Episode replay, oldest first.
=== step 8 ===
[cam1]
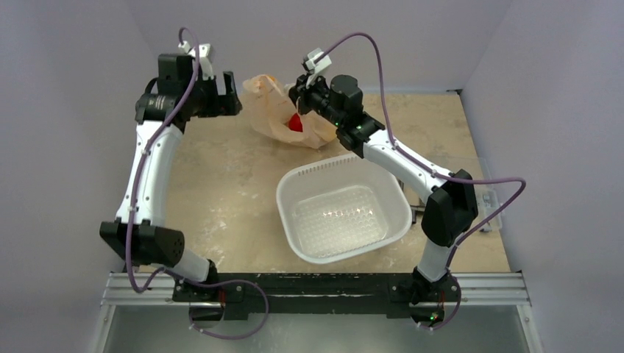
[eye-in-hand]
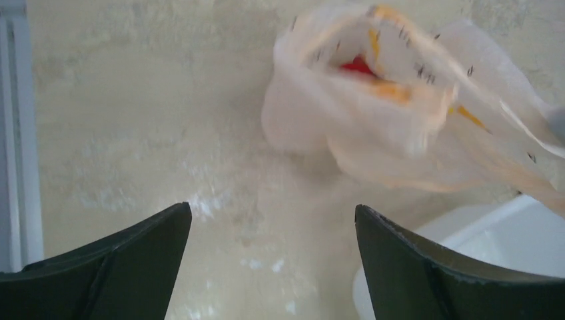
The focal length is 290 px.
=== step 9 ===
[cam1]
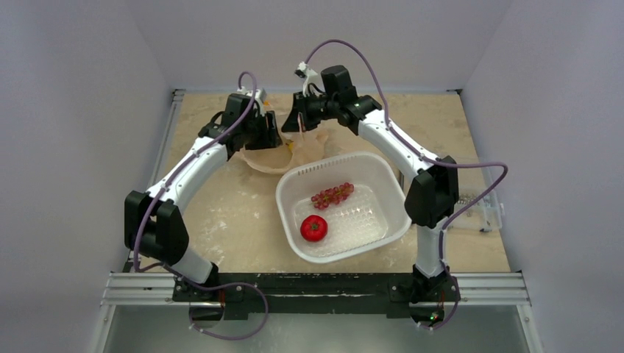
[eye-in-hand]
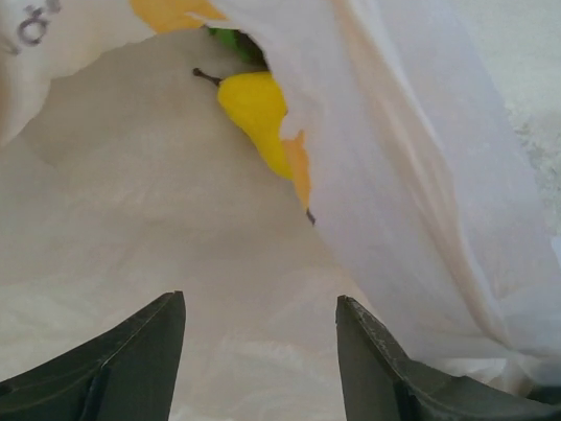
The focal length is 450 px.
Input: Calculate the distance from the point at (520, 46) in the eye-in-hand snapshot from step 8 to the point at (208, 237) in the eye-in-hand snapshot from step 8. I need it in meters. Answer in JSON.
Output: {"answer_m": 0.706}
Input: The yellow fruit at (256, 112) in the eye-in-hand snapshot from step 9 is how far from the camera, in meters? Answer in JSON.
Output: {"answer_m": 0.271}
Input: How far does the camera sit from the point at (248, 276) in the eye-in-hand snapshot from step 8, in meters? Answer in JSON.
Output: {"answer_m": 0.443}
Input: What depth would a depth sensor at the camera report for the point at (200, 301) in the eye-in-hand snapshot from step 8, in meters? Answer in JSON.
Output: {"answer_m": 0.428}
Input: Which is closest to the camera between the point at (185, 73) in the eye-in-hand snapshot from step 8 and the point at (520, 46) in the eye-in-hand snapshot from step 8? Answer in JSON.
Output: {"answer": "point at (185, 73) in the eye-in-hand snapshot from step 8"}
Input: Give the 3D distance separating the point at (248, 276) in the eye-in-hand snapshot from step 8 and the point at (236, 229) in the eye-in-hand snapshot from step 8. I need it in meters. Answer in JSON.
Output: {"answer_m": 0.075}
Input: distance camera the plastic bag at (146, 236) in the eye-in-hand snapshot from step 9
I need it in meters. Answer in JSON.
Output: {"answer_m": 0.293}
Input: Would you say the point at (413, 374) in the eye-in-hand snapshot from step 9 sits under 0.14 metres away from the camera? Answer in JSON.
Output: {"answer": true}
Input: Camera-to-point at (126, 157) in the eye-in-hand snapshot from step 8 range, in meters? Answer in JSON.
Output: {"answer_m": 0.424}
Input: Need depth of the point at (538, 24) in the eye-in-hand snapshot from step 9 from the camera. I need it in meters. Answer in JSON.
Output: {"answer_m": 0.400}
